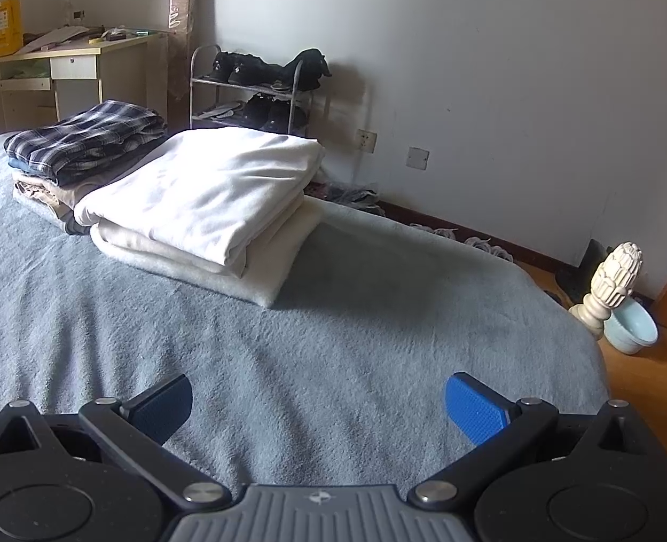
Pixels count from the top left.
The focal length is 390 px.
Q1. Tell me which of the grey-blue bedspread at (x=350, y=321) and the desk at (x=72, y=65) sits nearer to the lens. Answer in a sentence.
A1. Of the grey-blue bedspread at (x=350, y=321) and the desk at (x=72, y=65), the shallower in depth is the grey-blue bedspread.

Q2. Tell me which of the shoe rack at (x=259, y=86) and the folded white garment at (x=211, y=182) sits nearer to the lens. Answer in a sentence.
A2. Of the shoe rack at (x=259, y=86) and the folded white garment at (x=211, y=182), the shallower in depth is the folded white garment.

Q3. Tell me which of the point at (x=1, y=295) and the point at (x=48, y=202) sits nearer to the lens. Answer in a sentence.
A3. Of the point at (x=1, y=295) and the point at (x=48, y=202), the shallower in depth is the point at (x=1, y=295).

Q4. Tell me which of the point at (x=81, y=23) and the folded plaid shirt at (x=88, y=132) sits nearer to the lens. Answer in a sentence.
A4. Of the point at (x=81, y=23) and the folded plaid shirt at (x=88, y=132), the shallower in depth is the folded plaid shirt at (x=88, y=132).

